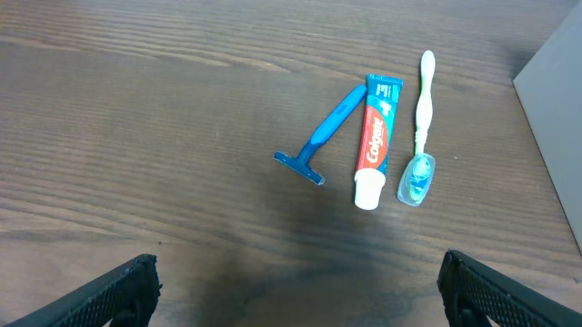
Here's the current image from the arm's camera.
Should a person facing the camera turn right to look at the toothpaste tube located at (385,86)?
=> no
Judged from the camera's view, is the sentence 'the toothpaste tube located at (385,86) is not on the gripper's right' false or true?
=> false
